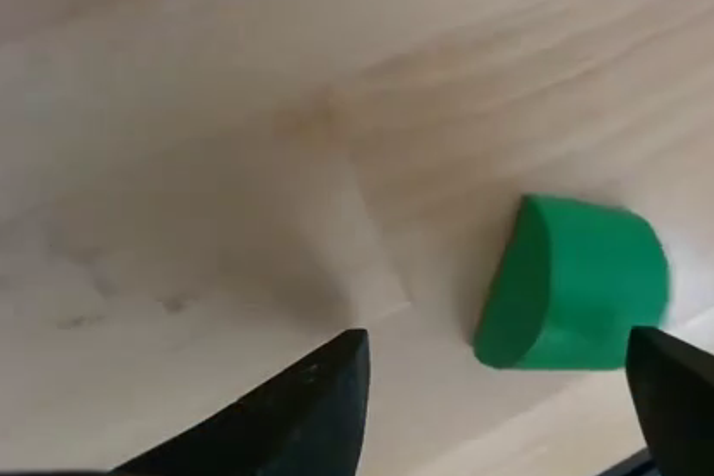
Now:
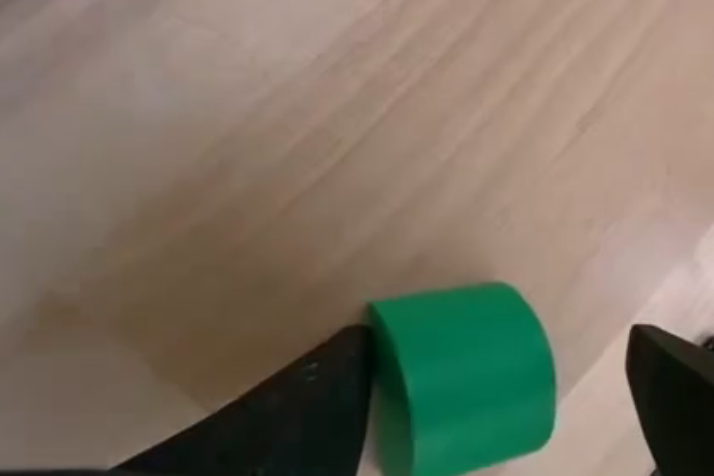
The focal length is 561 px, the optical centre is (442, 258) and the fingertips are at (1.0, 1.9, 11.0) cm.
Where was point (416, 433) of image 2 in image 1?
[546, 320]
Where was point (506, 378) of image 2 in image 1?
[626, 302]
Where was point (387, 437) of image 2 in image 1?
[506, 315]
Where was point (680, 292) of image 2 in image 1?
out of view
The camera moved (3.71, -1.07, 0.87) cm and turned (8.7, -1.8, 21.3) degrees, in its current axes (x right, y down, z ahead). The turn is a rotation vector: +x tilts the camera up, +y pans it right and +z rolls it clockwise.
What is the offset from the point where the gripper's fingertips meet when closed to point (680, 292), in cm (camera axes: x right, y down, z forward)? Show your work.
In image 1: out of view, so can't triangulate
Depth ≈ 14.6 cm
Right of the camera = (x − centre x) × depth / focal length = (680 − 442) × 14.6 / 561 = 6.2 cm
Down from the camera = (y − centre y) × depth / focal length = (292 − 258) × 14.6 / 561 = 0.9 cm
From the fingertips = (right, down, depth) − fingertips = (6.2, 0.9, 14.6) − (1.0, 1.9, 11.0) = (5.2, -1.0, 3.6) cm
Would closing now pinch that exact spot? no
